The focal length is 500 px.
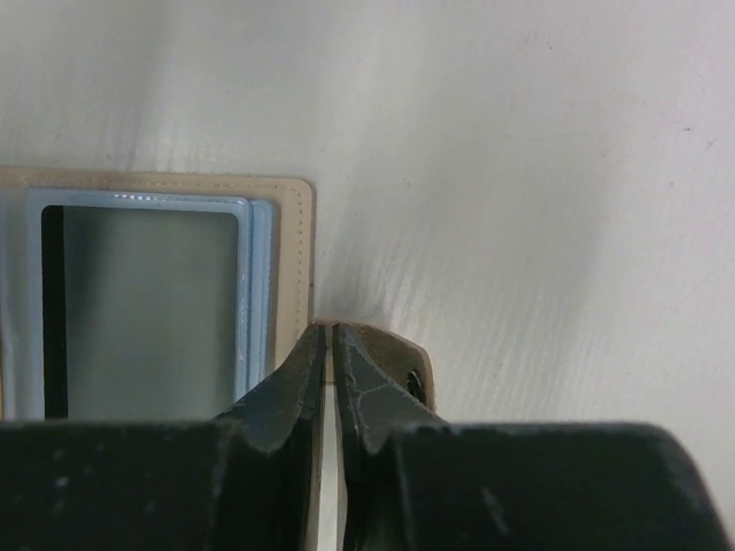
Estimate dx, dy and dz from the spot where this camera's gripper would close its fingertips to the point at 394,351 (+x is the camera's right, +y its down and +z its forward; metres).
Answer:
(0.020, 0.006, 0.006)

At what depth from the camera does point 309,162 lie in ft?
0.48

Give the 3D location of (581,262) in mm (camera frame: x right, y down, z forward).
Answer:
(68, -4, 163)

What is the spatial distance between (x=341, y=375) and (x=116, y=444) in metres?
0.07

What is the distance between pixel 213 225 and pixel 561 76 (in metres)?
0.11

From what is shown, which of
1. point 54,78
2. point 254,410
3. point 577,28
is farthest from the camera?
point 577,28

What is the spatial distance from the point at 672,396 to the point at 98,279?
0.617 ft

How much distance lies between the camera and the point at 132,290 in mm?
140

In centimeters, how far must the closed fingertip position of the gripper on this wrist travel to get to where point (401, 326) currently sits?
2.4

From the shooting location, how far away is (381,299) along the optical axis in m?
0.15

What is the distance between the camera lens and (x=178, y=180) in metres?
0.14

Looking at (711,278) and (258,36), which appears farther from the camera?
(711,278)

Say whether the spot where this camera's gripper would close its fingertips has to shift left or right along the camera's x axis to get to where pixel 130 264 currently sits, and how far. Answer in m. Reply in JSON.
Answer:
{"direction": "left", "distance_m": 0.057}

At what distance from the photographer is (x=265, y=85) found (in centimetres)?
14.3

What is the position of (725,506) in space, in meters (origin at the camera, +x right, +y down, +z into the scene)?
(0.125, 0.081, 0.181)

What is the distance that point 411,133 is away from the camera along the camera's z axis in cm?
15.1

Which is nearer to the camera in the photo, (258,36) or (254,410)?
(254,410)

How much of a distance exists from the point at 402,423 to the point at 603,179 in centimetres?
11.9

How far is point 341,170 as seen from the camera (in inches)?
5.86

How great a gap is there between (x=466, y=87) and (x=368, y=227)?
51 mm

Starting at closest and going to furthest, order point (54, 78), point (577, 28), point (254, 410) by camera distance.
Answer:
1. point (254, 410)
2. point (54, 78)
3. point (577, 28)

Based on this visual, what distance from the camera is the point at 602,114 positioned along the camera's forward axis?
0.520 feet

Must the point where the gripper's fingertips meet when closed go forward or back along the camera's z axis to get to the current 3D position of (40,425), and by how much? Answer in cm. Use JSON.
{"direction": "back", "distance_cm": 11.6}

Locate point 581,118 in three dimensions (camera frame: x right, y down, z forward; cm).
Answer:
(6.6, -4.8, 15.8)

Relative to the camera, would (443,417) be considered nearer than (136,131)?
No

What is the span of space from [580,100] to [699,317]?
0.270ft

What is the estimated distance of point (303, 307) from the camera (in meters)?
0.15
